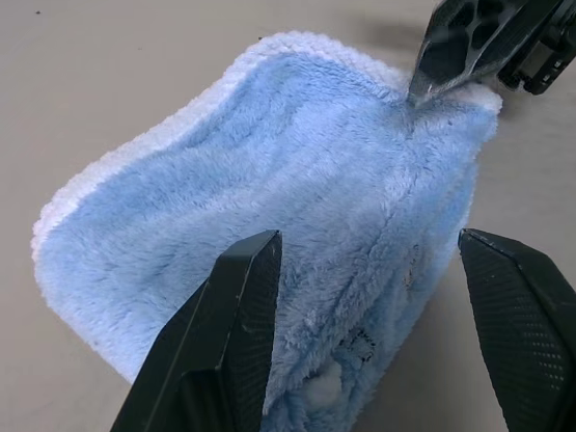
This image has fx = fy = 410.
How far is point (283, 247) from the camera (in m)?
0.126
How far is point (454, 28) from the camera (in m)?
0.128
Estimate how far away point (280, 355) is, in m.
0.098
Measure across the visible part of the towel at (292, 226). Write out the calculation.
Real span ≈ 12.3 cm
Edge pixels: (136, 138), (426, 303)
Apparent span = √((426 − 136)² + (303 − 138)²) = 334 px
